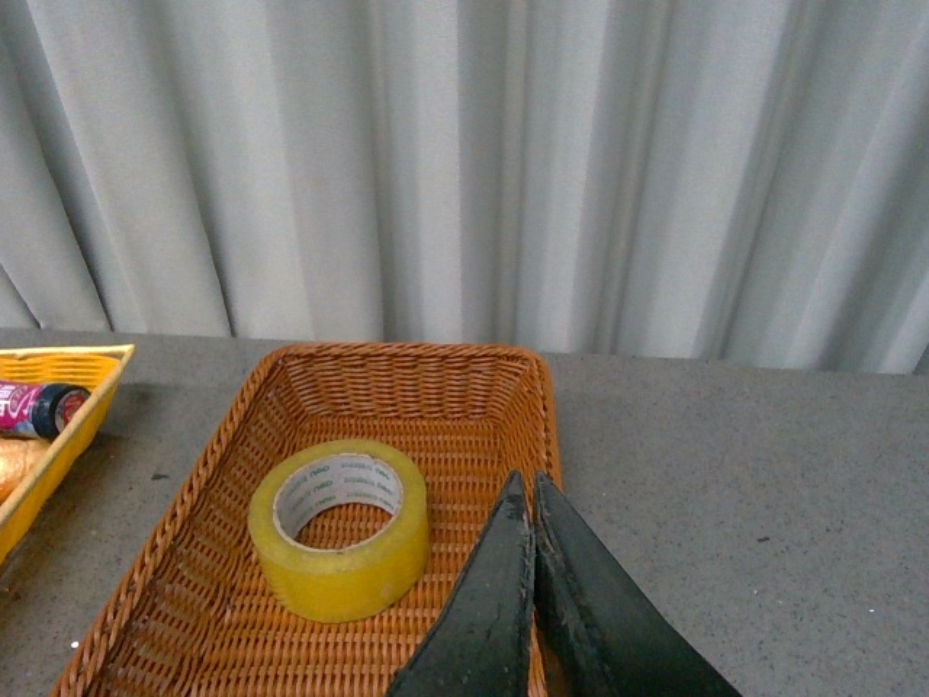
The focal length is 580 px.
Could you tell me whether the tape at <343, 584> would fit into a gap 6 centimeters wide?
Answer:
No
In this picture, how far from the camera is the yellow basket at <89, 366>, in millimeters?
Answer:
Approx. 519 millimeters
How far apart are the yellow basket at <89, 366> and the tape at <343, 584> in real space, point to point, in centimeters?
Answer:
Approx. 35.2 centimeters
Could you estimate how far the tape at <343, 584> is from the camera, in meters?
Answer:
Approx. 0.330 meters
